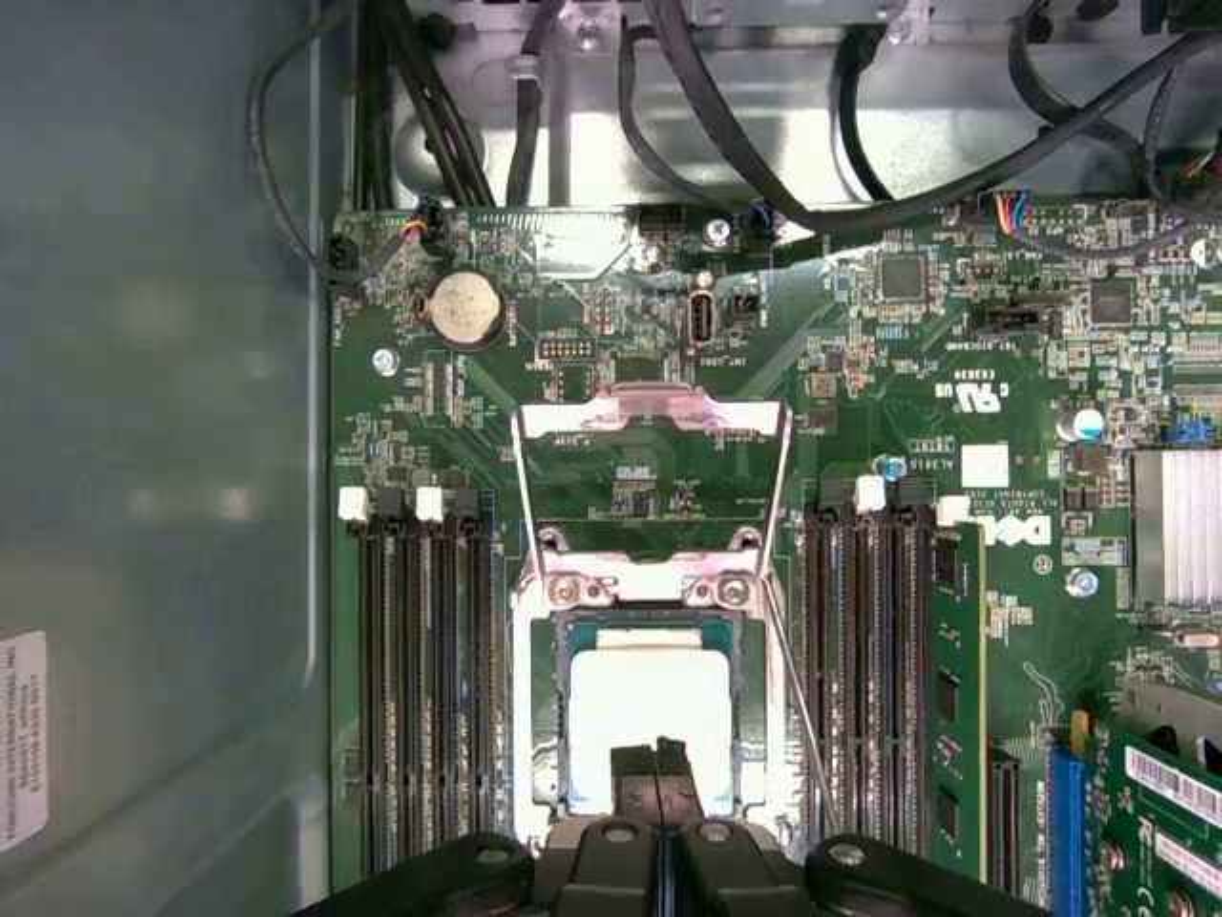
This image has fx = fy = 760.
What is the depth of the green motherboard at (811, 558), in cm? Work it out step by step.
Actual size: about 22.8 cm
Edges: (333, 558), (1167, 558)
Size in pixels = 1167 - 333 = 834 px
Depth = focal length * actual size / size in pixels = 760 * 22.8 / 834 = 20.8 cm
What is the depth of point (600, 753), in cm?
19.9
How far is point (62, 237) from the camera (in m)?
0.118
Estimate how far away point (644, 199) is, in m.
0.228
